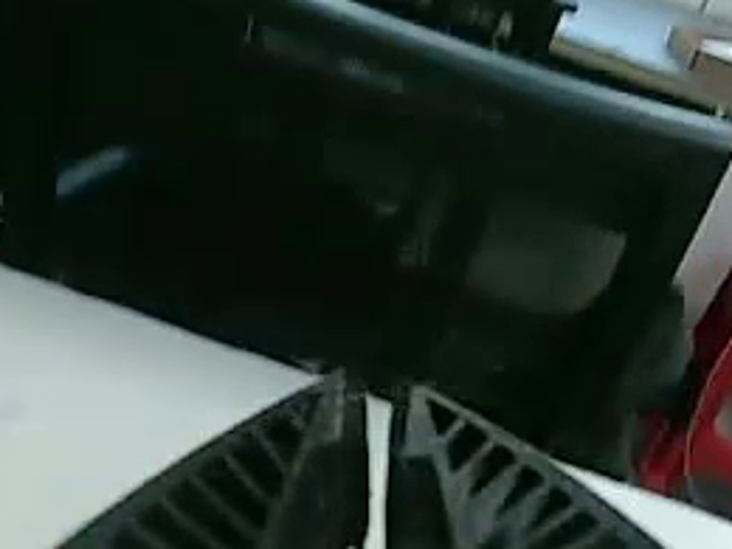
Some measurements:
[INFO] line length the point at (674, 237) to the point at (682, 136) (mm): 81
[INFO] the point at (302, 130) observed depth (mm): 777
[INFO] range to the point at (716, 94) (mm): 1922
